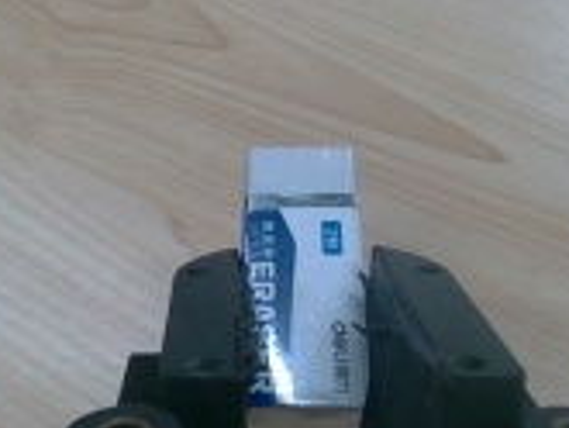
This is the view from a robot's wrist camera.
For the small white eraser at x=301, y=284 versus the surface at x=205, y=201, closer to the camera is the small white eraser at x=301, y=284.
